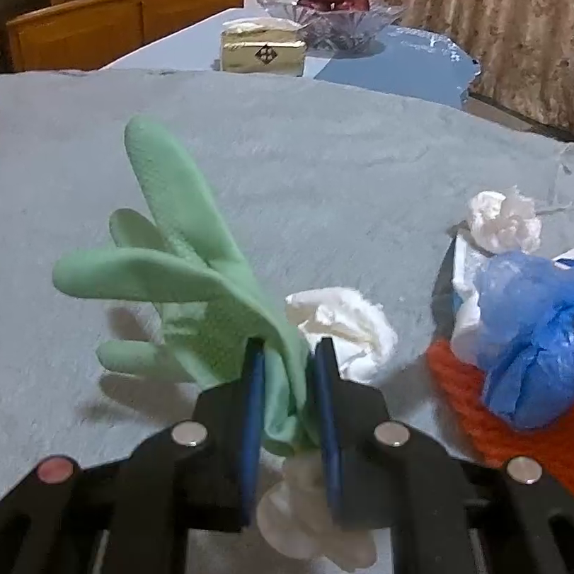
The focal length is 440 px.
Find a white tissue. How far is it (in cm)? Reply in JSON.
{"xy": [364, 337], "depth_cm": 19.4}
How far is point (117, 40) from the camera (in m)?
1.101
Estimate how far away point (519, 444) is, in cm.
17.5
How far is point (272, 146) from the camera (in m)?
0.416
